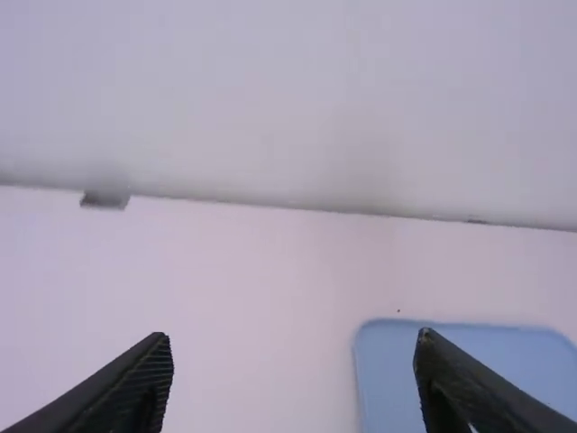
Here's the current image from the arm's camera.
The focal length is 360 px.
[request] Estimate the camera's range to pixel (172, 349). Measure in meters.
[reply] 0.376
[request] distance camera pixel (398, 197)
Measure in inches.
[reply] 21.2
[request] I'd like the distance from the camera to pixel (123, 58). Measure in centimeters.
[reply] 39.5
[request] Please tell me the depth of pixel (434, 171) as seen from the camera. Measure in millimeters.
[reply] 500
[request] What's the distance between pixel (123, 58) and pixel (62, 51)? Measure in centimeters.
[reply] 6.8
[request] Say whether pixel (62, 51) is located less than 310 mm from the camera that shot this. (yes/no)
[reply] no
